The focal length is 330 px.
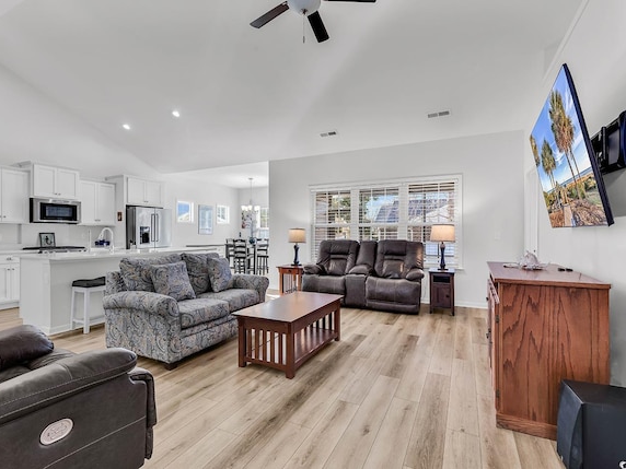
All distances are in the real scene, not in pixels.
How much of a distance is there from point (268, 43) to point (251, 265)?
6274 millimetres

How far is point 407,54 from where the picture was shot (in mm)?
3583

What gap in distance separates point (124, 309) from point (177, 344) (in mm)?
654

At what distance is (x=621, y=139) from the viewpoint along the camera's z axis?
1787 mm

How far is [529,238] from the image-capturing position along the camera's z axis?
4.48m

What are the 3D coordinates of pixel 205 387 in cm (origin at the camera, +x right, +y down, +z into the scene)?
(-82, 116, 245)

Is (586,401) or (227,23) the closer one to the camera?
(586,401)

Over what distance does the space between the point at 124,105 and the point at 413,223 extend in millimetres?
5096

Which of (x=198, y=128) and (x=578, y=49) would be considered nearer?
(x=578, y=49)

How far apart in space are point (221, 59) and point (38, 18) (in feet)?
7.16

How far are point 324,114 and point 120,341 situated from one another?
3869 millimetres

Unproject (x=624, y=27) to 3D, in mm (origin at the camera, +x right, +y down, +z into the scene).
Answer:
(1665, -1108, 1817)

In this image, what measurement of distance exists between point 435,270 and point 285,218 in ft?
9.87

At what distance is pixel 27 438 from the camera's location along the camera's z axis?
1.08 meters

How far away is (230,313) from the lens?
334 cm

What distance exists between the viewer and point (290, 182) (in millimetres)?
6516

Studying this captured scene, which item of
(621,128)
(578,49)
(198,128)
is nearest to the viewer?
(621,128)

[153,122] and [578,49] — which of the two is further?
[153,122]

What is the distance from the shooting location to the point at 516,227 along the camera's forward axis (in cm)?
485

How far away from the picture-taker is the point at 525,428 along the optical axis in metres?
1.94

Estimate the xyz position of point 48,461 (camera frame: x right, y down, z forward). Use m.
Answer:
(-0.93, 0.80, 1.12)

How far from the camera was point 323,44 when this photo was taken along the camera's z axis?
11.8 ft

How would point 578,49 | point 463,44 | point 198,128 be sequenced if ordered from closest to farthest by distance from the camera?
point 578,49 → point 463,44 → point 198,128
